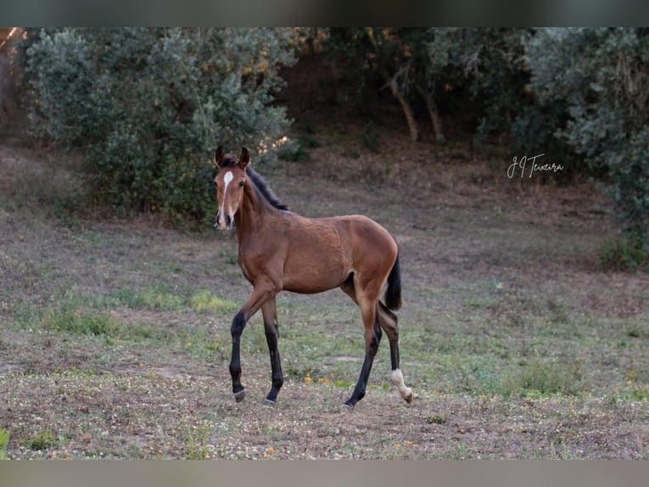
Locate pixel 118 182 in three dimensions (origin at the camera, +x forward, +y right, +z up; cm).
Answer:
(3334, -435, 128)

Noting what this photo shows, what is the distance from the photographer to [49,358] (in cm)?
1725

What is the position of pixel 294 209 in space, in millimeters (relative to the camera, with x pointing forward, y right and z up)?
(38813, -730, 824)

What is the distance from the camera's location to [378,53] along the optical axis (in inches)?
1991

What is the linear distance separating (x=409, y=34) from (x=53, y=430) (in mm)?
38435

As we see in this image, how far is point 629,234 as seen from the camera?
33.3 metres

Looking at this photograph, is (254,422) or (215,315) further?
(215,315)

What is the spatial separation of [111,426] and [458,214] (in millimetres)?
30101

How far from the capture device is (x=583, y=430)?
12.9 m

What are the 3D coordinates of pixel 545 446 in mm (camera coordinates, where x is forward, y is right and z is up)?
(12015, 1685, -1546)

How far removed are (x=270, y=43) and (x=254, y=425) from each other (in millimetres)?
22102

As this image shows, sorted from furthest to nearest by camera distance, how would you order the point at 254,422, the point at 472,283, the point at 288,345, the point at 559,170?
the point at 559,170, the point at 472,283, the point at 288,345, the point at 254,422

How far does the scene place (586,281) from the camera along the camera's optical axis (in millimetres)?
31420

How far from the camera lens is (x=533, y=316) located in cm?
2589

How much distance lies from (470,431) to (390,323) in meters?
2.31

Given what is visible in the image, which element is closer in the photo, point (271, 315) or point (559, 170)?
point (271, 315)

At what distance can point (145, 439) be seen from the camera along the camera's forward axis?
11321mm

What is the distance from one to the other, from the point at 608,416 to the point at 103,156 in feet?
65.5

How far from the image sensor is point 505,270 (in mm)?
32499

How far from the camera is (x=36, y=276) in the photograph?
25.3 meters

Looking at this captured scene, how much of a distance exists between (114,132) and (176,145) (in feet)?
4.94

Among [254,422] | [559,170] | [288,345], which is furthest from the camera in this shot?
[559,170]

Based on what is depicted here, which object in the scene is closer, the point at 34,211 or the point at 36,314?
the point at 36,314
